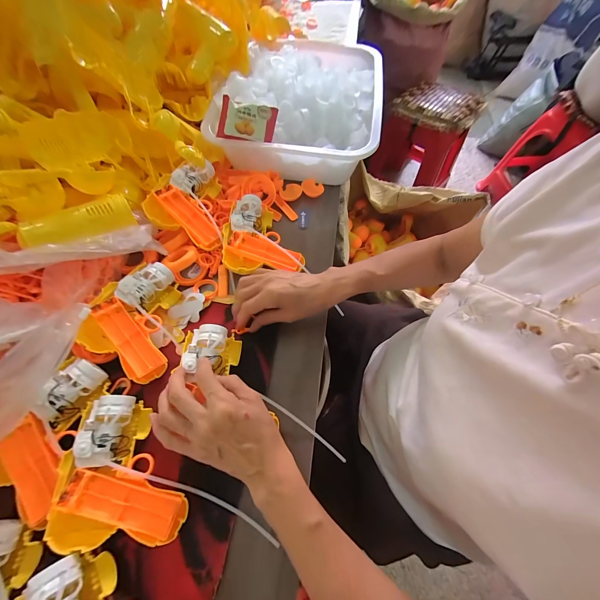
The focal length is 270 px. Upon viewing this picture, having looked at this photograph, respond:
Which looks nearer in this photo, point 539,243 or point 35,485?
point 539,243

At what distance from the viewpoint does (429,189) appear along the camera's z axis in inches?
31.90

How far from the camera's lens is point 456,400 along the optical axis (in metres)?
0.23

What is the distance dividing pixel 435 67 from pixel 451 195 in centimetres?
99.5

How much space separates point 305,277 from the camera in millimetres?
347

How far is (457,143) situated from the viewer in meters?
1.22

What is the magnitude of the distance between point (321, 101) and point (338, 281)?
13.86 inches

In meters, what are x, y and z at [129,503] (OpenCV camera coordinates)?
(-0.171, 0.203, 0.269)

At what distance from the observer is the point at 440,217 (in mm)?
1015

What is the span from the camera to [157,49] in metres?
0.50

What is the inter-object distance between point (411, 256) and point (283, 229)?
0.702 feet

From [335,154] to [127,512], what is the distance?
0.51 meters

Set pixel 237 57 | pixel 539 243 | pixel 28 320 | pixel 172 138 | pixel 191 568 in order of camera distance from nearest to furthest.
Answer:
1. pixel 539 243
2. pixel 191 568
3. pixel 28 320
4. pixel 172 138
5. pixel 237 57

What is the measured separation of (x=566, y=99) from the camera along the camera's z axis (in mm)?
1155

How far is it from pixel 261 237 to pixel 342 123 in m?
0.26

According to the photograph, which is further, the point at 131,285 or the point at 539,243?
the point at 131,285

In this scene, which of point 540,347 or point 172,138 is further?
point 172,138

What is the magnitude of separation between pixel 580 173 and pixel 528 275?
0.269 feet

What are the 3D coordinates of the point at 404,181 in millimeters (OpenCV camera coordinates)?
(640, -726, 1646)

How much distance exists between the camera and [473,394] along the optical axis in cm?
21.6

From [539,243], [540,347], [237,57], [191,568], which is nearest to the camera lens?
[540,347]

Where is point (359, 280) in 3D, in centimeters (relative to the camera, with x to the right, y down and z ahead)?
(7.7, -2.5, 35.0)

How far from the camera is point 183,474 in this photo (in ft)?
0.95
